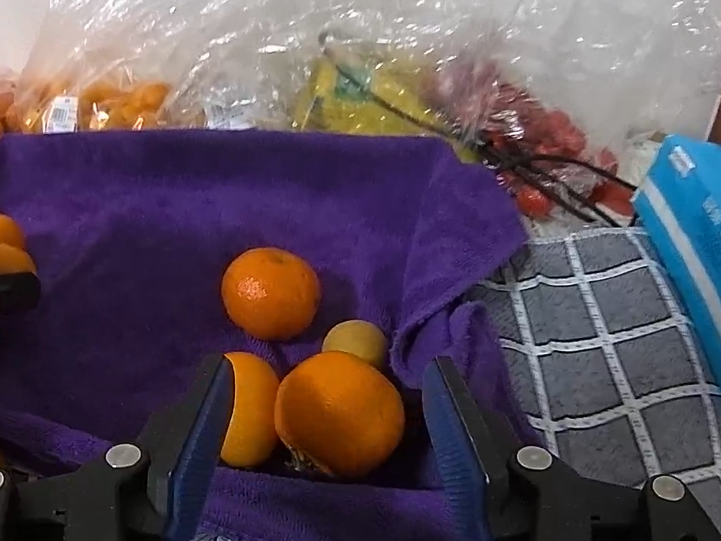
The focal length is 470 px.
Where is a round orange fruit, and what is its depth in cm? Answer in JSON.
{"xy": [270, 290], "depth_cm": 18.8}
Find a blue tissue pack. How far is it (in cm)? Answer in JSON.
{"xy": [683, 200], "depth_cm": 19.8}
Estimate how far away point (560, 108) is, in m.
0.299
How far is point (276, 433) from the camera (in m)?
0.149
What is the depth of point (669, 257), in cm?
21.0
